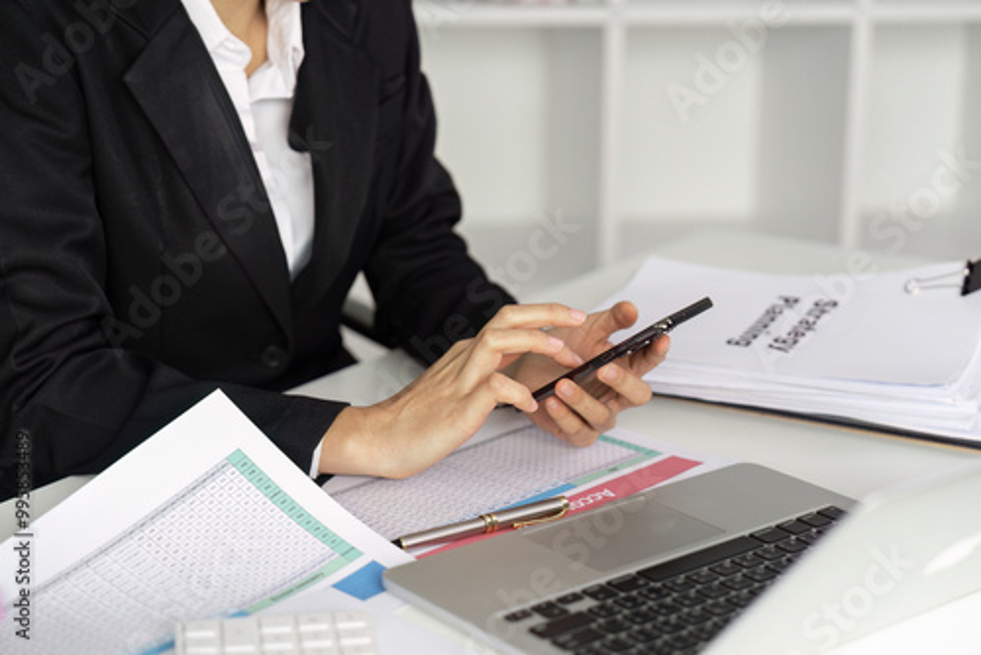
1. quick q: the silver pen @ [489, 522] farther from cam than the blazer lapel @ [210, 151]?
No.
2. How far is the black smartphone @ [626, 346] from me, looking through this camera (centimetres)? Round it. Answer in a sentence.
The depth of the black smartphone @ [626, 346] is 149 centimetres.
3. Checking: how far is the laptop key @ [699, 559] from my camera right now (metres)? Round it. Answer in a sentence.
The distance from the camera to the laptop key @ [699, 559] is 1.30 metres.
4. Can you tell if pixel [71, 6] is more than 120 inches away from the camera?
No.
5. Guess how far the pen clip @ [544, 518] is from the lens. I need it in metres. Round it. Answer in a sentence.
From the lens, the pen clip @ [544, 518] is about 1.40 metres away.
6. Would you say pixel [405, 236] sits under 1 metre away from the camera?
No.
